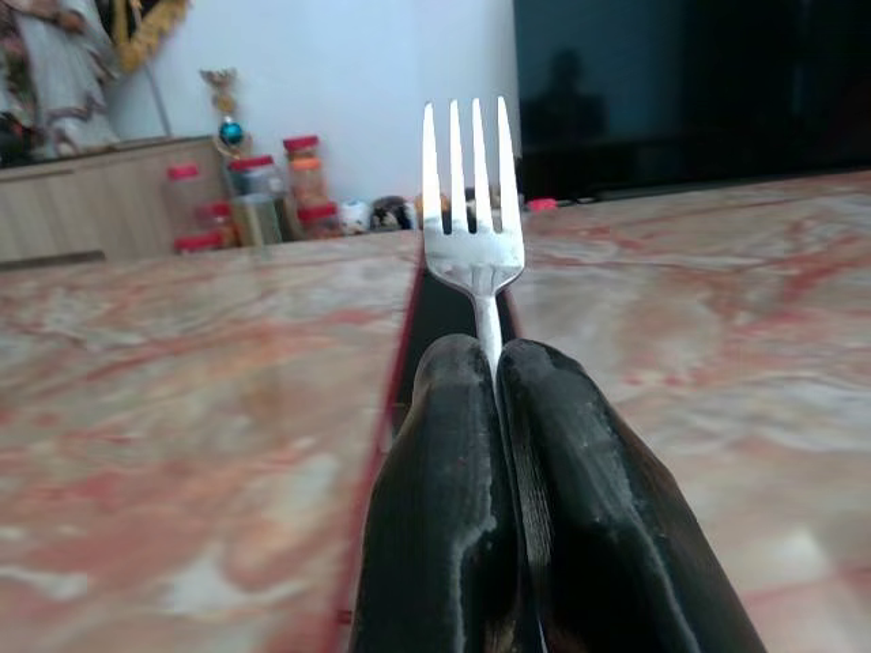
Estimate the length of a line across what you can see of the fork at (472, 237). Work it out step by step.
Real size ≈ 2.3 cm
Endpoints: (425, 243), (522, 232)
Size in the image = √((522 − 425)² + (243 − 232)²) = 98 px
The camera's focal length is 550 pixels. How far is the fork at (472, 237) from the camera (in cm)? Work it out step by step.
Depth = focal length × real size / size in the image = 550 × 2.3 / 98 = 12.9 cm
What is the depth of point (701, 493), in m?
0.262
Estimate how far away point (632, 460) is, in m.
0.064
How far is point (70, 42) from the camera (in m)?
1.300
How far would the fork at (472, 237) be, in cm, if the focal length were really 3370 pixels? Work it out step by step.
Depth = focal length × real size / size in the image = 3370 × 2.3 / 98 = 79.1 cm
